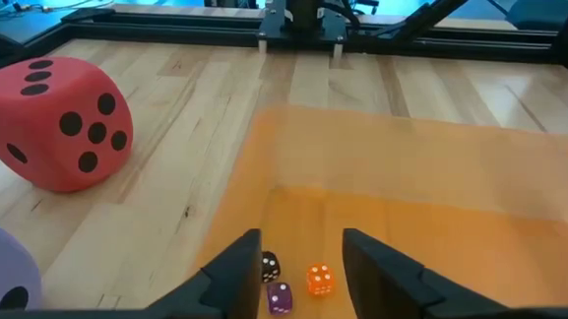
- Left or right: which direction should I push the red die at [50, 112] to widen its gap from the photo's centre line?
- left
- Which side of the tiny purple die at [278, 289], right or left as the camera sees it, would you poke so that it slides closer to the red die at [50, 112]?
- right
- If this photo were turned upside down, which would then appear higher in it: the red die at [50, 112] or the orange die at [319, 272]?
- the orange die
